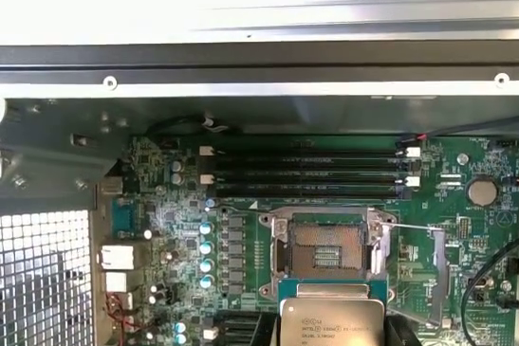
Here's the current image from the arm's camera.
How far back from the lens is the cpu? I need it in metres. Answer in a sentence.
Measured from the camera, the cpu is 0.140 m away.
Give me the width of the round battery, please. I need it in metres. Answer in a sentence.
The width across the round battery works out to 0.023 m.
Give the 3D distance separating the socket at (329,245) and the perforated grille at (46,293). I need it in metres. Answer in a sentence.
The distance of the socket from the perforated grille is about 0.184 m.
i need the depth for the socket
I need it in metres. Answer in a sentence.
The depth at the socket is 0.283 m.
